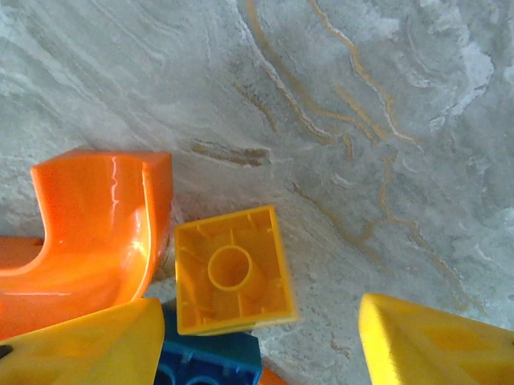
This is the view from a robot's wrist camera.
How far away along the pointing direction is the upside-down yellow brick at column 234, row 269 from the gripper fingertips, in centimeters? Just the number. 0.9
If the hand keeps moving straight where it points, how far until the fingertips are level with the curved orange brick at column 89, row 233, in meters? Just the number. 0.014
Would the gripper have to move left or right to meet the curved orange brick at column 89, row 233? left
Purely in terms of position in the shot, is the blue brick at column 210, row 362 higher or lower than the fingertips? lower
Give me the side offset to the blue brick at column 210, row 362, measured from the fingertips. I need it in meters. left 0.018
